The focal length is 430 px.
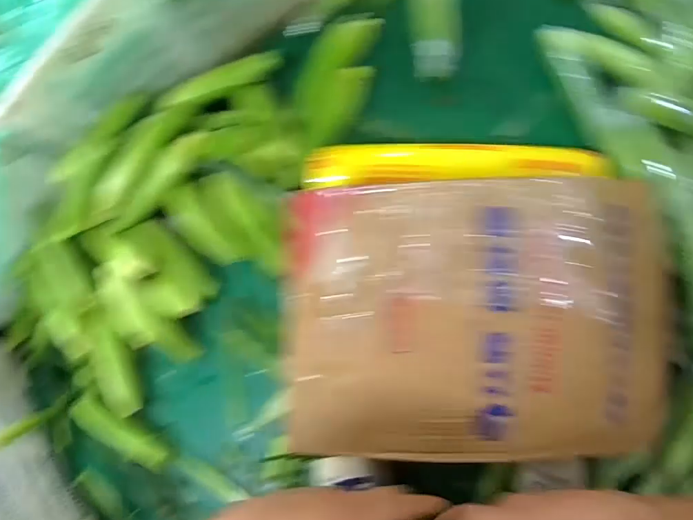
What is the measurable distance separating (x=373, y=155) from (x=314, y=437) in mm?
388

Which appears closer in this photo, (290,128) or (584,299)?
(584,299)

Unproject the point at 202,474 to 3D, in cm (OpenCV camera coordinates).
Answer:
(-24.8, 38.5, 65.6)

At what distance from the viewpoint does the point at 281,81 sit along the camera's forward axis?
68.6 cm

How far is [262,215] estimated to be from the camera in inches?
26.57

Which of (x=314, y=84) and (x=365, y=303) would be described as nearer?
(x=365, y=303)

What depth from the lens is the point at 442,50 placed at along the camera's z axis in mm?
671

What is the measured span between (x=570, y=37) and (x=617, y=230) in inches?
15.45

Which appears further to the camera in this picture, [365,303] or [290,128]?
[290,128]

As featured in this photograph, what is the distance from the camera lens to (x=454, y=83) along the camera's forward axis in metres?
0.66

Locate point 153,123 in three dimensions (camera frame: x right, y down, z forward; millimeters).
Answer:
(-327, -237, 648)

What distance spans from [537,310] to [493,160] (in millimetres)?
246

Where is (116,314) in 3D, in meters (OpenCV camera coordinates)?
(-0.405, 0.098, 0.668)

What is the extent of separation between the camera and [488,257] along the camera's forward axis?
1.364 ft

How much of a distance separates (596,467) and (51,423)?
3.364 feet

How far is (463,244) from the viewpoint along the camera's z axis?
425 mm

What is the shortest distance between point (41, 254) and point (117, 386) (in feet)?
0.97

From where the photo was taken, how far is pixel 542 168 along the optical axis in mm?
532

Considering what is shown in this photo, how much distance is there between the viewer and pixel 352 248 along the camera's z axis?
1.463ft

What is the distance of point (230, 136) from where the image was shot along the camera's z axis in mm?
669

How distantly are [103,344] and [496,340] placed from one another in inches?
25.73
